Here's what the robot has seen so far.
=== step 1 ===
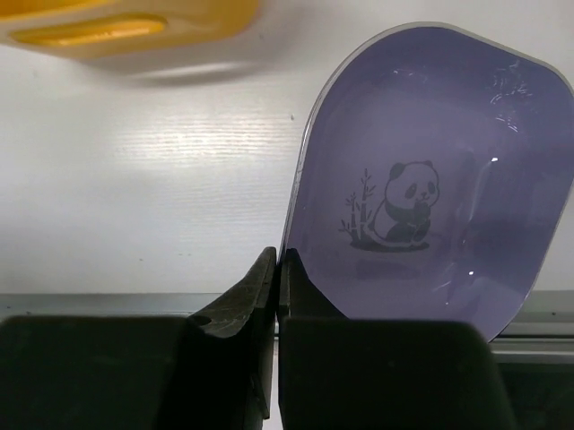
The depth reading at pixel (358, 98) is 16.0 cm.
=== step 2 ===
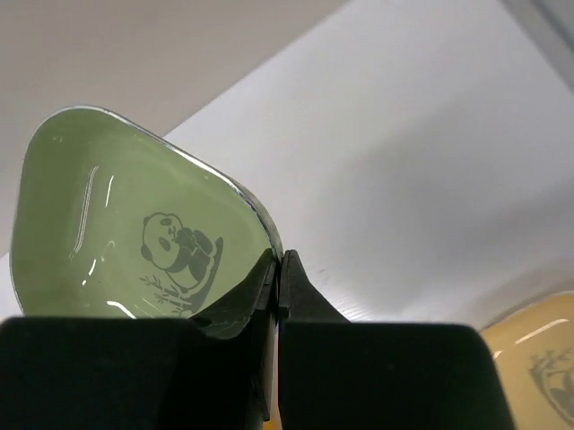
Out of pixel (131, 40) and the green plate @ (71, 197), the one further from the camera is pixel (131, 40).
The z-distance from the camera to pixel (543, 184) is 32.2 cm.
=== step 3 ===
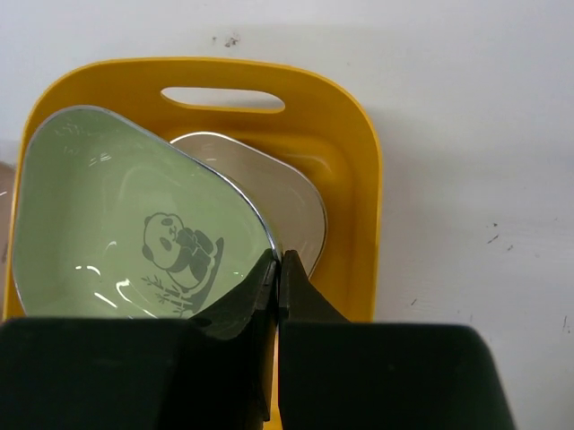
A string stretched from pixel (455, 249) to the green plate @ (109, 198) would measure 25.1 cm.
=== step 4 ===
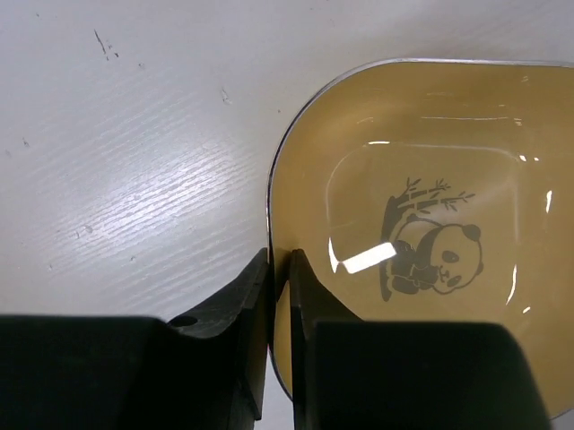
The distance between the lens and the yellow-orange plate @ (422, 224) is 15.6 cm.
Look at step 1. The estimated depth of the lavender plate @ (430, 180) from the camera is 18.6 cm.
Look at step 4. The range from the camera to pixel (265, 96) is 15.0 cm.
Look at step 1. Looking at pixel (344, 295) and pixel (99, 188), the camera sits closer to pixel (344, 295).
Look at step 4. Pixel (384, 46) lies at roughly 14.5 cm from the camera.
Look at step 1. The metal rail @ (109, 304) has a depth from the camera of 30.6 cm.
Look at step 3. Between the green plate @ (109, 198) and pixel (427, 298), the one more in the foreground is the green plate @ (109, 198).
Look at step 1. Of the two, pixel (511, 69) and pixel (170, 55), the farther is pixel (170, 55).
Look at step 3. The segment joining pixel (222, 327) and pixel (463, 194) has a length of 26.2 cm.
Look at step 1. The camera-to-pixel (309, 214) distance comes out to 16.7 cm.
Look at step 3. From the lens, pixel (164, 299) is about 18.6 cm away.
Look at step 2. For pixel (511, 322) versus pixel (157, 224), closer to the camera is pixel (157, 224).
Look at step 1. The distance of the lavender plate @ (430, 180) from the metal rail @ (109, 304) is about 28.2 cm.
